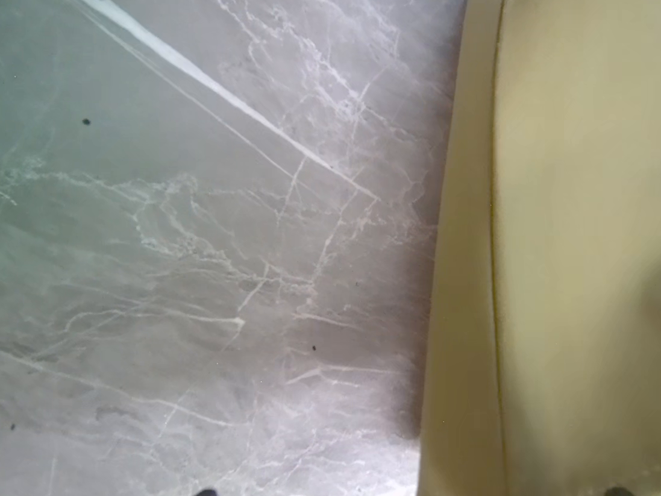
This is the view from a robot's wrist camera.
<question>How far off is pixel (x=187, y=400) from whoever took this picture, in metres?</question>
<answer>About 0.162m.</answer>
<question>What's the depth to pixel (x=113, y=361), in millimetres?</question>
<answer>About 164mm.</answer>
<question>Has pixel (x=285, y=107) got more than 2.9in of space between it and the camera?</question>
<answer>Yes.</answer>
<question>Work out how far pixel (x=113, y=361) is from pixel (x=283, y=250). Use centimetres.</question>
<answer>About 7.1cm.</answer>
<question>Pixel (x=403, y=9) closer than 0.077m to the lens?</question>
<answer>No.</answer>
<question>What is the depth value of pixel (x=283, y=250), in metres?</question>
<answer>About 0.166m.</answer>
